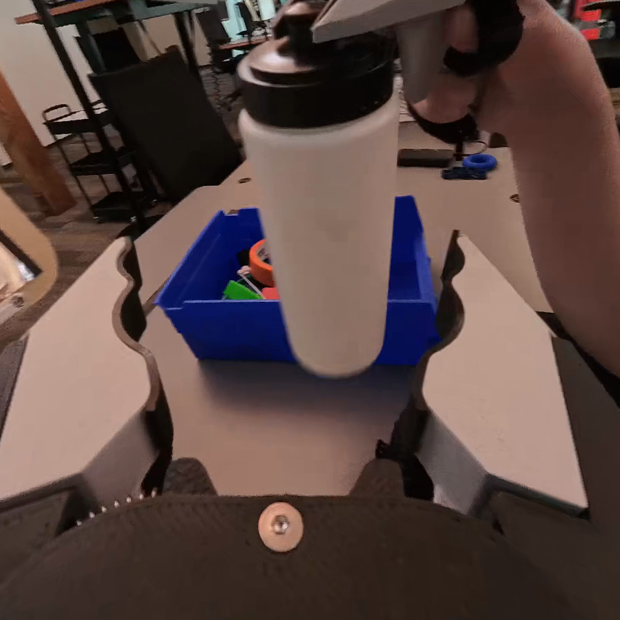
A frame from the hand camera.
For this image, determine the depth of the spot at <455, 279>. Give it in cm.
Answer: 10.4 cm
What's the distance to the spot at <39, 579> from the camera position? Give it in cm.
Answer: 4.9 cm
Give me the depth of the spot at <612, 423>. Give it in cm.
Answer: 7.2 cm
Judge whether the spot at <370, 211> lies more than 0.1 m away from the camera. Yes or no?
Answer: Yes
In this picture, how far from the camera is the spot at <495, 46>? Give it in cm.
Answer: 15.9 cm
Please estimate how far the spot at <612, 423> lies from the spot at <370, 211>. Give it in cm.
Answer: 11.8 cm
